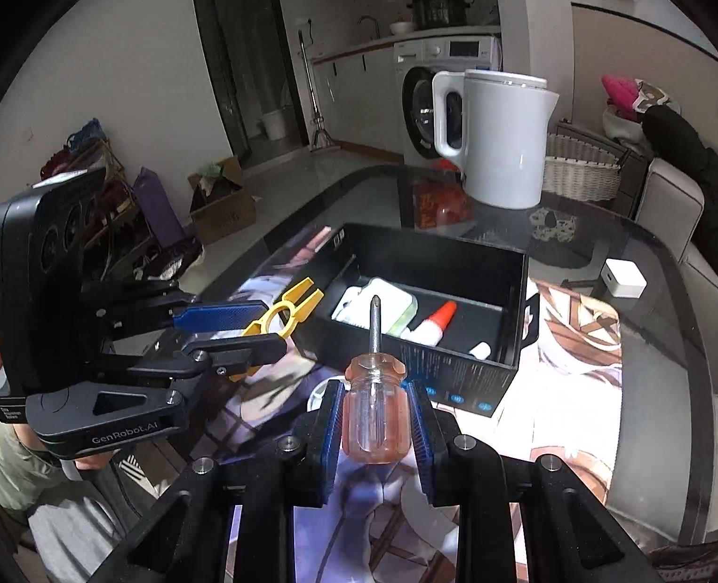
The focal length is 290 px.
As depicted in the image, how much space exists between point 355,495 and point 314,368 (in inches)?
4.60

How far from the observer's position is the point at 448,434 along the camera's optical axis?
0.07 meters

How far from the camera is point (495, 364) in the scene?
0.14 m

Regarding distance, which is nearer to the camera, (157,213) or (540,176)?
(540,176)

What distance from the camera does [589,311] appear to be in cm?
23.5

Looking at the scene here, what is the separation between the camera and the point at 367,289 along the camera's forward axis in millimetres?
267

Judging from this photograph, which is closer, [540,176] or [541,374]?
[541,374]

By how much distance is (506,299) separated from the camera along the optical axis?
0.25 metres

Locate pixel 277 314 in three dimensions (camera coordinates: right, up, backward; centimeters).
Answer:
(-5.0, -1.4, -17.2)

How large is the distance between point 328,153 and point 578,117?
1.89 metres

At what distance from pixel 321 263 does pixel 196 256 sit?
27.30 inches

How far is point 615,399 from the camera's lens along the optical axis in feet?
0.54

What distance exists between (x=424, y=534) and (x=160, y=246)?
1672 millimetres

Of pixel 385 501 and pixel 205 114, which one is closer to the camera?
pixel 385 501

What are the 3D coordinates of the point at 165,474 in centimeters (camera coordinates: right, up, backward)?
(-18.2, -16.1, -18.0)

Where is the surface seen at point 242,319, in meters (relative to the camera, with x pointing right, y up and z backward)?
(-0.072, -0.016, -0.167)

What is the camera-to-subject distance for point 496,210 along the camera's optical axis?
1.340 ft

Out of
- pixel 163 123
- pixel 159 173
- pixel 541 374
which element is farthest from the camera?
pixel 159 173

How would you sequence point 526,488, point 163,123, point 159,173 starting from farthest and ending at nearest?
point 159,173 → point 163,123 → point 526,488

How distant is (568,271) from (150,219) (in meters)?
1.68

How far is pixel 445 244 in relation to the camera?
24.1 centimetres

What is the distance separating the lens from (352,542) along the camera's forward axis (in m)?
0.14

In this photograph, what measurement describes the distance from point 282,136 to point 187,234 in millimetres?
2213
